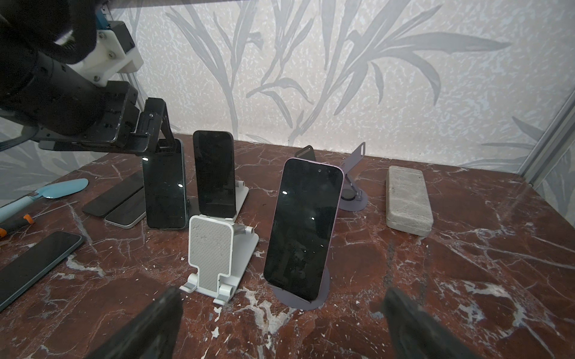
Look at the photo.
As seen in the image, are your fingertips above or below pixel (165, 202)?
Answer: In the image, the fingertips are below pixel (165, 202).
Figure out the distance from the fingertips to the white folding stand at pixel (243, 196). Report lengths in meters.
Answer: approx 0.348 meters
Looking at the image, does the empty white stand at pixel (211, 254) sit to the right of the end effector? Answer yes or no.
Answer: no
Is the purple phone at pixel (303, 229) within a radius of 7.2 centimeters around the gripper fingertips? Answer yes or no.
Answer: no
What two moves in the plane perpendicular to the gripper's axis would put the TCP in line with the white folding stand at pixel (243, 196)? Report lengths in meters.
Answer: It's 0.084 meters to the left and 0.132 meters down.
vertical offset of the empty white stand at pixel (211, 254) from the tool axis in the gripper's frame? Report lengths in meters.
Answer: The gripper's vertical error to the empty white stand at pixel (211, 254), expressed in its own frame, is 0.107 meters down.
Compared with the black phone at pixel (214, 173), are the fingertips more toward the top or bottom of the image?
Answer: The fingertips are closer to the bottom edge than the black phone at pixel (214, 173).
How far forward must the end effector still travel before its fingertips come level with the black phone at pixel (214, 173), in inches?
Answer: 10.2 inches.
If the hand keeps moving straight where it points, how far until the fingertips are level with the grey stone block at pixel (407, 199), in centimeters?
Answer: I'd say 25.6 centimeters.
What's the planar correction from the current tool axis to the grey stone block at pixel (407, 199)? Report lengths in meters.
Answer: The in-plane displacement from the gripper axis to the grey stone block at pixel (407, 199) amounts to 0.230 meters to the right and 0.105 meters down.
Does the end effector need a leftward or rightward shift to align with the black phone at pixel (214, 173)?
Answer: For the black phone at pixel (214, 173), it's left.
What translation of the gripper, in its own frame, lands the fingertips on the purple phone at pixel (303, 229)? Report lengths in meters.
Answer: The hand-frame displacement from the fingertips to the purple phone at pixel (303, 229) is 0.024 meters to the right, 0.061 meters down and 0.121 meters forward.
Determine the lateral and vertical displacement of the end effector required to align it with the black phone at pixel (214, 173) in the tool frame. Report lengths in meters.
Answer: The sideways and vertical offset from the gripper's axis to the black phone at pixel (214, 173) is 0.120 meters to the left and 0.060 meters down.
